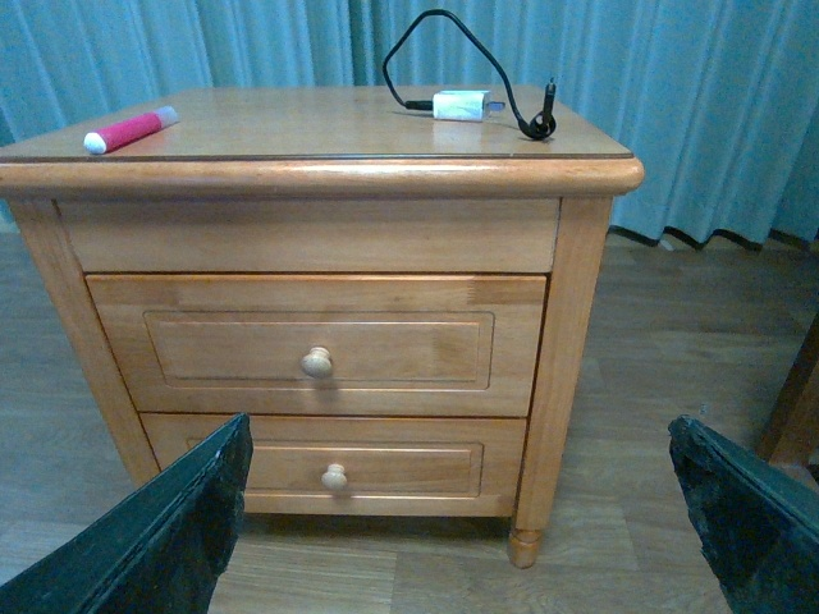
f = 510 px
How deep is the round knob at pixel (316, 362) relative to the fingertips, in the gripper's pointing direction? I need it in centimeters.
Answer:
The round knob at pixel (316, 362) is 26.5 centimeters ahead.
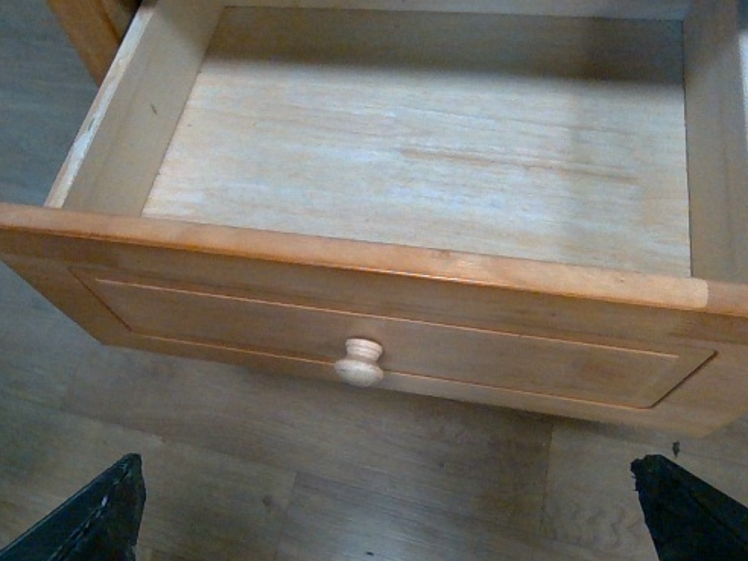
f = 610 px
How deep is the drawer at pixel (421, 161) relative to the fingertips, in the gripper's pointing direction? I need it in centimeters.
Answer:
The drawer at pixel (421, 161) is 31.1 centimeters ahead.
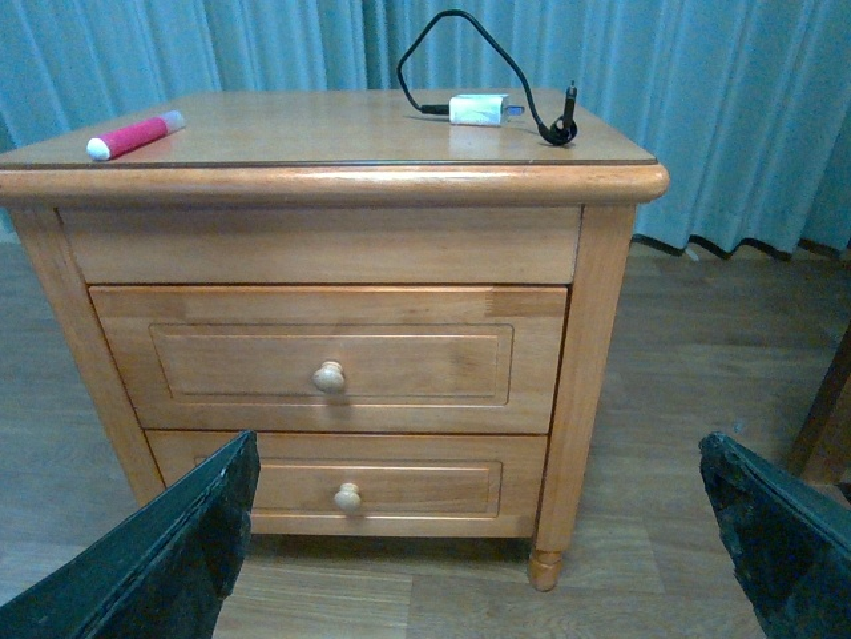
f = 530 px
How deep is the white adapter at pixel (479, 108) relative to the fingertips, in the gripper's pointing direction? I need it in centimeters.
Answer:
The white adapter at pixel (479, 108) is 40.8 centimeters ahead.
